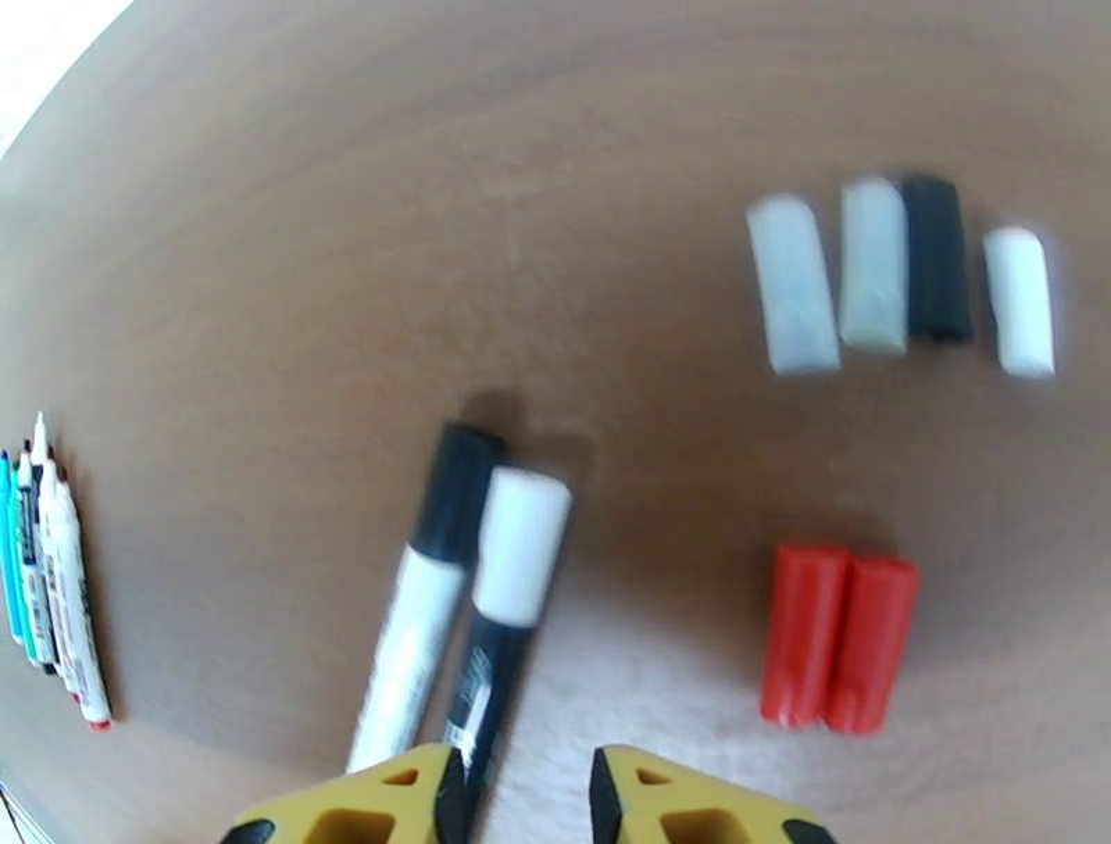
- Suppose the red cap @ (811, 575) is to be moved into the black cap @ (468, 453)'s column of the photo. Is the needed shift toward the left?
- Yes
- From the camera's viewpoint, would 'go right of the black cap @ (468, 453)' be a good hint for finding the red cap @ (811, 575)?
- Yes
